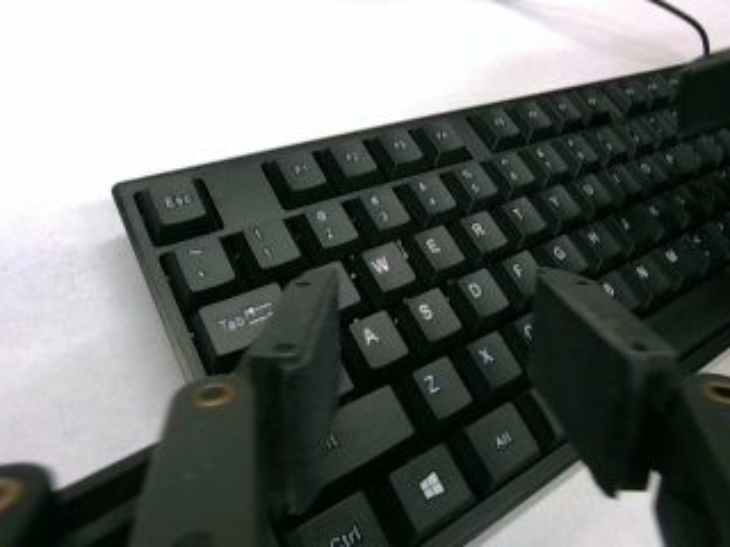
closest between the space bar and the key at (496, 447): key
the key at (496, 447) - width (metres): 0.020
